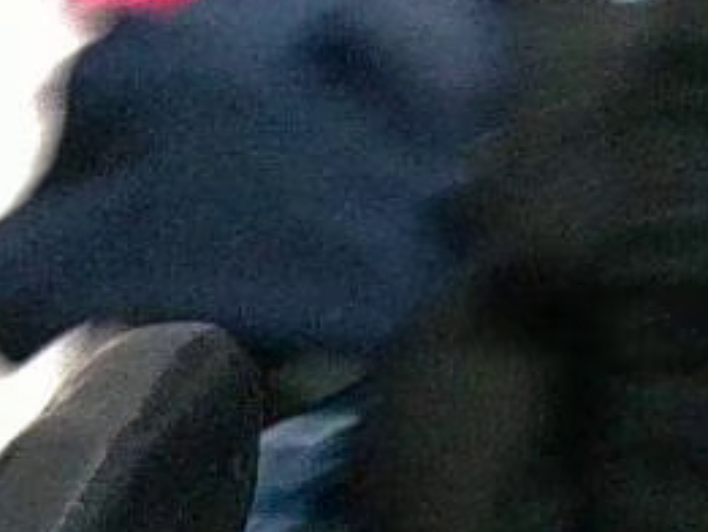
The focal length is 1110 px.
How far into the scene is the surface at (x=516, y=126), counting from the camera in inches? Just the number. -> 11.3
Give the depth of the surface at (x=495, y=71) relative to the camera. Report lengths in inches. Just the number. -> 12.3
Depth reading at the surface at (x=614, y=126) in inches? Just the number. -> 10.5
Estimate the camera's range to the surface at (x=226, y=432). Report lengths in inches. Just the number. -> 3.7
Where along the depth axis is the surface at (x=264, y=318), counting from the camera in inches? Just the number. -> 10.7
At what distance from the camera does the surface at (x=302, y=446) appear in inches? Just the number. -> 10.2
